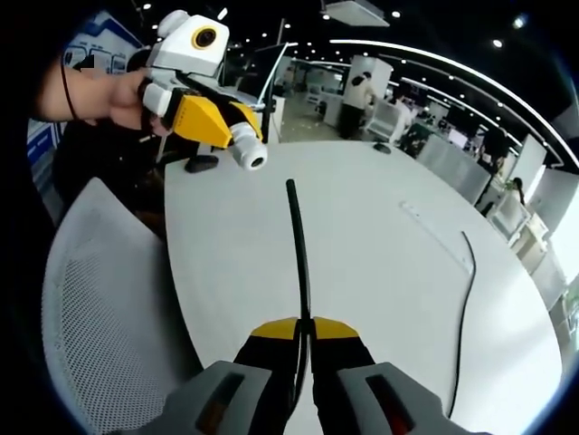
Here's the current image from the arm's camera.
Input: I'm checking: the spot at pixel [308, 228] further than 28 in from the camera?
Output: Nope.
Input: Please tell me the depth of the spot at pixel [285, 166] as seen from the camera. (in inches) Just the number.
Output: 21.4
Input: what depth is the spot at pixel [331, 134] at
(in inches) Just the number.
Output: 129.6
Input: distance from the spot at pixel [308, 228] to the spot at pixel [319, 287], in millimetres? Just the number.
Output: 127
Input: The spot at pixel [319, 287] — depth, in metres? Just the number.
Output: 0.282
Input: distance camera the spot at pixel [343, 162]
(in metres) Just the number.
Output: 0.643
